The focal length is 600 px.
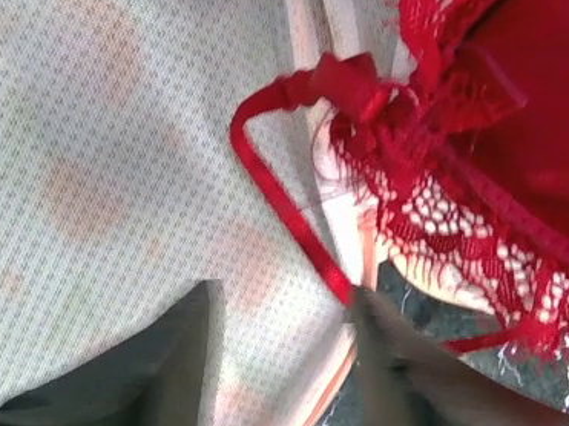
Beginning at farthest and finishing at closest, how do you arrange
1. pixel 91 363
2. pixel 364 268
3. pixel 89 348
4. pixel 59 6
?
1. pixel 364 268
2. pixel 89 348
3. pixel 59 6
4. pixel 91 363

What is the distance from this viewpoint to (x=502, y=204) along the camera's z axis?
0.104 metres

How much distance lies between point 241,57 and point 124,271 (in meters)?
0.068

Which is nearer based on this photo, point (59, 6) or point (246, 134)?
point (59, 6)

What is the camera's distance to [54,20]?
0.486ft

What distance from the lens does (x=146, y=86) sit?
0.521 feet

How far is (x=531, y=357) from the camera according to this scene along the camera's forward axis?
22.9cm

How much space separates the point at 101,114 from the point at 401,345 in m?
0.099

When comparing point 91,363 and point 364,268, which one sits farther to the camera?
point 364,268

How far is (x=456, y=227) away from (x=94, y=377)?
0.068m

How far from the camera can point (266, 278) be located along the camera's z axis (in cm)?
18.2

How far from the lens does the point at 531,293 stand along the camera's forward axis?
0.111m

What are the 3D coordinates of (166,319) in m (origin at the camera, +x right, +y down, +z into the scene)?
(-0.023, 0.021, 0.116)

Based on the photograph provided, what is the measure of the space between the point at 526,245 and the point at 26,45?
124 mm

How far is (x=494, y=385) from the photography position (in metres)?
0.086

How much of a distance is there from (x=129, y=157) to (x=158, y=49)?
2.9cm

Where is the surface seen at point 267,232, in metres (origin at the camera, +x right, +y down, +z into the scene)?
(-0.005, 0.006, 0.180)

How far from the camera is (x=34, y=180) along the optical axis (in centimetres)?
15.4

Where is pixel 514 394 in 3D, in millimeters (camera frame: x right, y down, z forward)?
(32, 25, 83)

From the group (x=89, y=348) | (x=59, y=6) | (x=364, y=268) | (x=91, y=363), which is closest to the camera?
(x=91, y=363)

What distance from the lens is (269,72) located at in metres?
0.171

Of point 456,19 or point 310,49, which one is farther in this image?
point 310,49

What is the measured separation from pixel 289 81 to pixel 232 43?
0.019 metres
